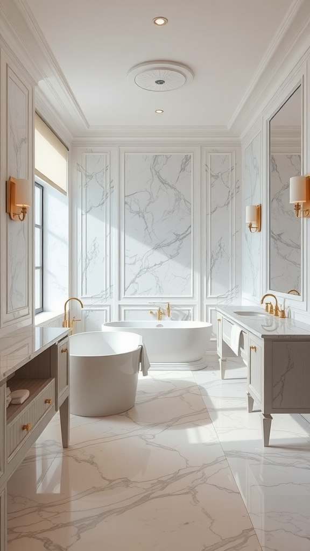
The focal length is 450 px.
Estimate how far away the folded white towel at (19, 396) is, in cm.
193.8
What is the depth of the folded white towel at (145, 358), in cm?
354.7
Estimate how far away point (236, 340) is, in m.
3.455
